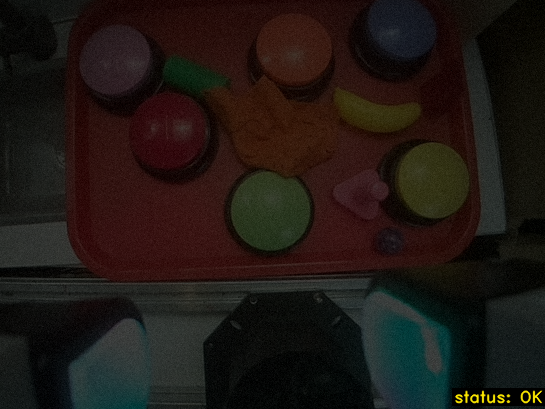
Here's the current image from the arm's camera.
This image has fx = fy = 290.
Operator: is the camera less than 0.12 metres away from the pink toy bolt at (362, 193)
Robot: No
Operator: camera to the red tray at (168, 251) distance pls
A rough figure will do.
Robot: About 0.28 metres
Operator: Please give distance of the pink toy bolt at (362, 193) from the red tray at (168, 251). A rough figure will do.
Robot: About 0.19 metres
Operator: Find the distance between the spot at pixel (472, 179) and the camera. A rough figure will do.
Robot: About 0.29 metres
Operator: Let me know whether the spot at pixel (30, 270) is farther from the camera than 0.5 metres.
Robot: No
